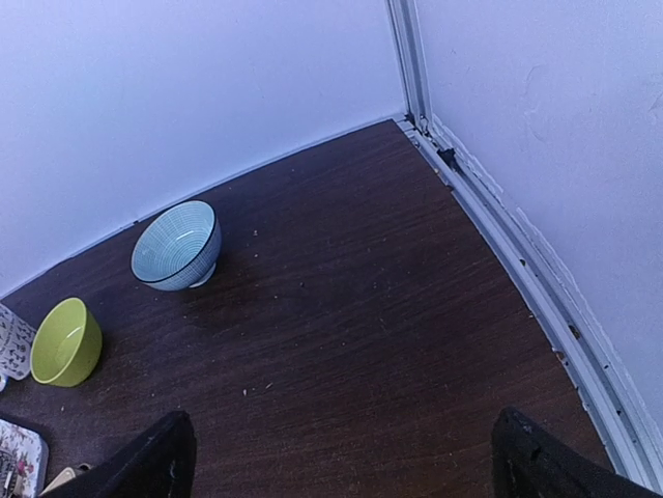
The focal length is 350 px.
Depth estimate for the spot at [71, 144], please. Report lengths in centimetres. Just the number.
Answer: 40.0
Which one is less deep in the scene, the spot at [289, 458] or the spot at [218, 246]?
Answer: spot at [289, 458]
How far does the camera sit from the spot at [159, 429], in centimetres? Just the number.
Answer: 7.7
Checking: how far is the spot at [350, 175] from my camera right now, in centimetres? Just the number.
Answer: 42.0
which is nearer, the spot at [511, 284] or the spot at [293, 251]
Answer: spot at [511, 284]
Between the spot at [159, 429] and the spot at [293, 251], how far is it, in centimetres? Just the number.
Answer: 29.2
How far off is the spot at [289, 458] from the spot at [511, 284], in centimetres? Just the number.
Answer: 22.9
